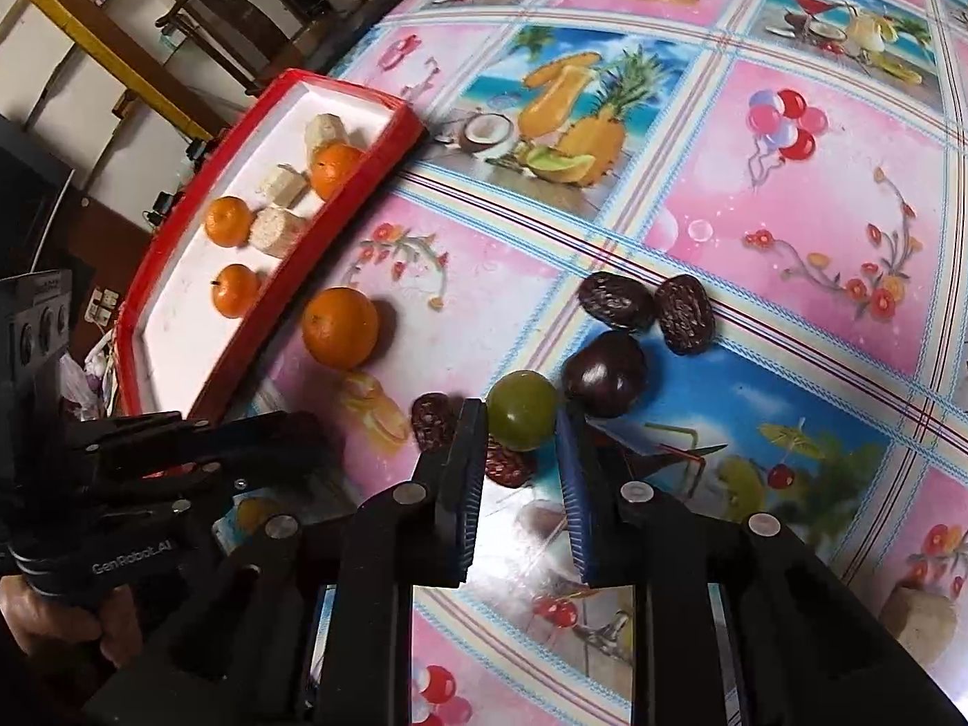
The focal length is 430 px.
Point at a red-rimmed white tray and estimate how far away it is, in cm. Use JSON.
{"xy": [186, 359], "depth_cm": 24.4}
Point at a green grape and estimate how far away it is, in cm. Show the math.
Location: (524, 399)
Endpoints: (522, 370), (522, 450)
Apparent size = 450 - 370 = 80 px
True size ≈ 2.5 cm
Distance = focal length × true size / apparent size = 430 × 2.5 / 80 = 13.4 cm
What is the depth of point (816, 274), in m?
0.13
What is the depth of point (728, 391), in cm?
13.1
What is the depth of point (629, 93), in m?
0.19
